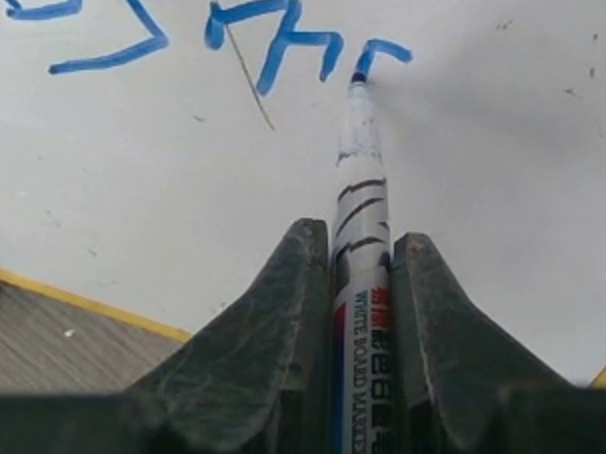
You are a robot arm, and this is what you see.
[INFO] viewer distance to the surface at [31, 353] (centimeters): 34
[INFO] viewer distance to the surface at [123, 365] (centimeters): 34
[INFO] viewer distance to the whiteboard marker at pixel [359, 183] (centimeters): 15
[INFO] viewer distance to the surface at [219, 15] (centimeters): 19
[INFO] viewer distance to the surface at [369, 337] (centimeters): 12
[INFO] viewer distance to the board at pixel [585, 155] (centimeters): 19
